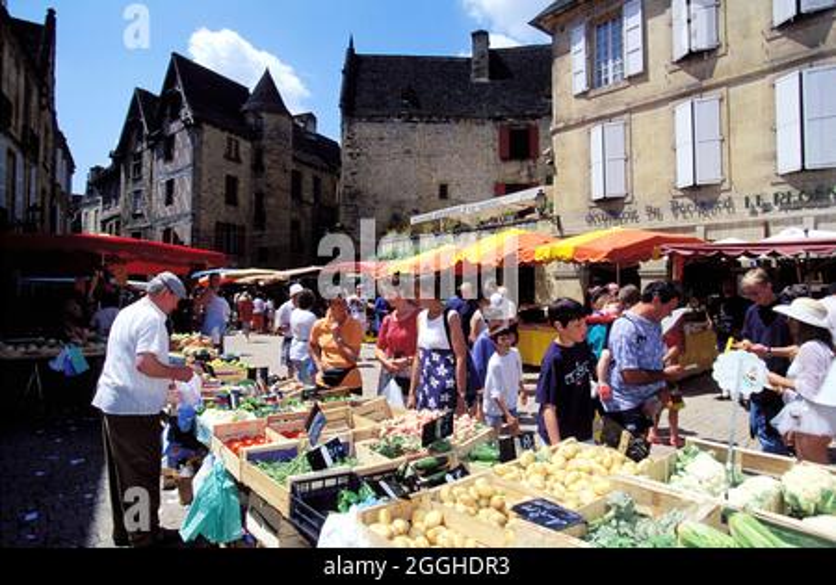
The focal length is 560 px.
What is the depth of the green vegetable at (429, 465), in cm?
323.9
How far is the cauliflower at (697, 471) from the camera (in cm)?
281.1
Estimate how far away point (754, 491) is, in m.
2.54
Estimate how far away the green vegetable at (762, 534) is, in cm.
223.2
